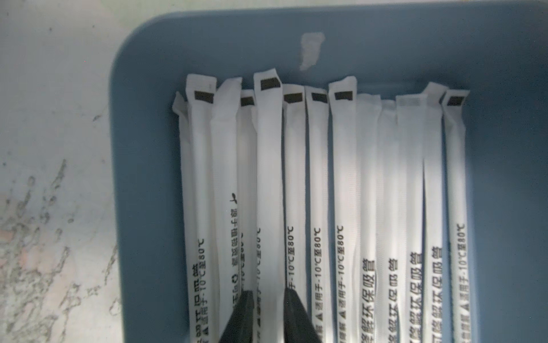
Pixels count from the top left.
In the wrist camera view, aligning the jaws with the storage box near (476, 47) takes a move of 9.0 centimeters to the right and 10.0 centimeters up.
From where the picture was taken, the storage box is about 8.3 centimeters away.
